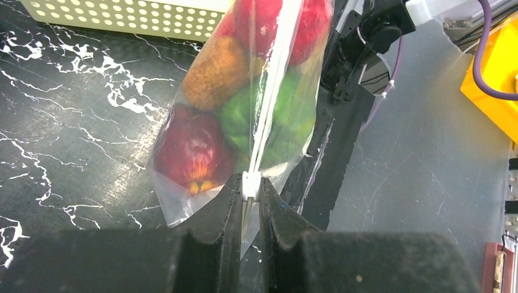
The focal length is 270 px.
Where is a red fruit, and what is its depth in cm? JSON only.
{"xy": [193, 160], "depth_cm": 21.5}
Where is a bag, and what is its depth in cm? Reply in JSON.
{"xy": [238, 125], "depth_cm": 19.2}
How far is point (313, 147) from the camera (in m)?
0.437
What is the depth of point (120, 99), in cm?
35.4
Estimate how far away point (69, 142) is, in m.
0.322
